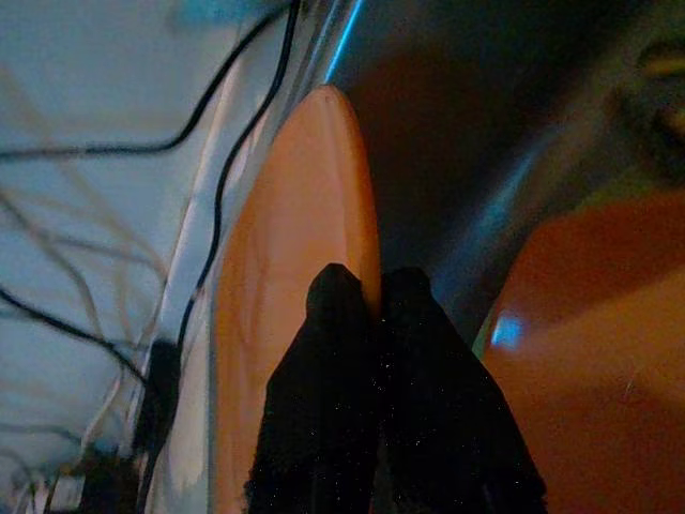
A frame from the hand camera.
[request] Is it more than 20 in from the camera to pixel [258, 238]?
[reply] no
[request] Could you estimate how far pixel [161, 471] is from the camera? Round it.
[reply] 18 in
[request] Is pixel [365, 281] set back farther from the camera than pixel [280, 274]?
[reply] no
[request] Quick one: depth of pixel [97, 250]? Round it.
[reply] 16 in
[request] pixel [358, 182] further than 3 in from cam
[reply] yes
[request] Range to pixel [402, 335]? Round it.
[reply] 3 in
